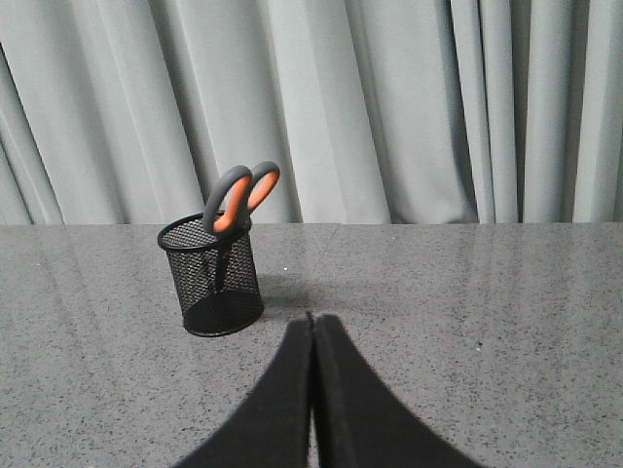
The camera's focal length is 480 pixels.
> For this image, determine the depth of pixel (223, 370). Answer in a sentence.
The estimated depth of pixel (223, 370) from the camera is 40.9 centimetres.
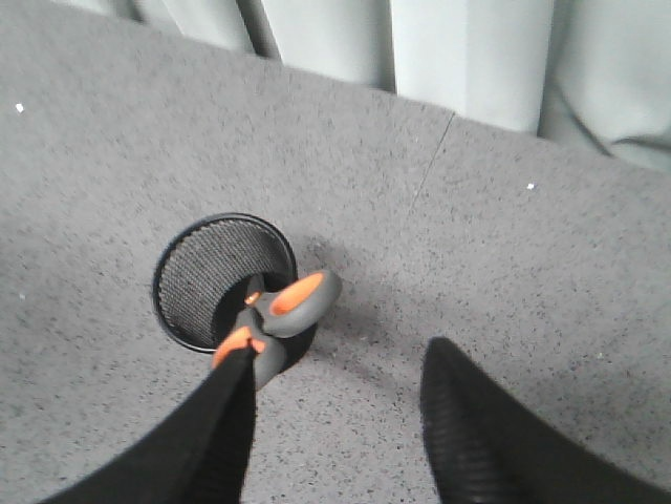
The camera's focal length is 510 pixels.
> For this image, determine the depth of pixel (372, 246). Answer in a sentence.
The estimated depth of pixel (372, 246) from the camera is 41.1 centimetres.
